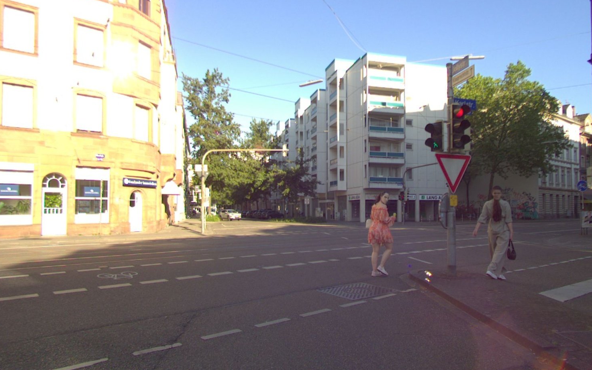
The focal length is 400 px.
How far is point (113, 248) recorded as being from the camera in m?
16.0

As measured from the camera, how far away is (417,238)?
66.0 feet

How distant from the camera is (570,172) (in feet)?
199

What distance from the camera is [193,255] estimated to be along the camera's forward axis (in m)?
12.9

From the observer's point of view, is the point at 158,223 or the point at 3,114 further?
the point at 158,223

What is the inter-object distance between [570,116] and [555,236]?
51.7 m

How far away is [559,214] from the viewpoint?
57695 millimetres

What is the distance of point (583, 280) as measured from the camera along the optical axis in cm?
791

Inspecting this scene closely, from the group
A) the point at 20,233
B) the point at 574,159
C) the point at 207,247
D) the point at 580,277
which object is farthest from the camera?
the point at 574,159

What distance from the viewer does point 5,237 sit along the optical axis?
18.8 metres

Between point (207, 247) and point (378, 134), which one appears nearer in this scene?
point (207, 247)

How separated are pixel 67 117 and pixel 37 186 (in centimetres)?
362

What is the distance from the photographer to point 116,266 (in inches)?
403

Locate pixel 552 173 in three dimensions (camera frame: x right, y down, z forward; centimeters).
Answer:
(3706, -162, 5662)

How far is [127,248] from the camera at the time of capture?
52.0ft

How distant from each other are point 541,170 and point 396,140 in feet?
80.2

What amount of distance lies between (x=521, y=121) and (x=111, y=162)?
4477 cm

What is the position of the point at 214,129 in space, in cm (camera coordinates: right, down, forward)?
(-1084, -718, 5415)

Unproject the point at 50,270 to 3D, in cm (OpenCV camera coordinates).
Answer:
(-576, 197, 962)

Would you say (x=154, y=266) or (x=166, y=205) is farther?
(x=166, y=205)

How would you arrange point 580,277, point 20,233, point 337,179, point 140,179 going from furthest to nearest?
point 337,179, point 140,179, point 20,233, point 580,277

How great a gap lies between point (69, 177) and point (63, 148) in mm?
1421

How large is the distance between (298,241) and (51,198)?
1285cm
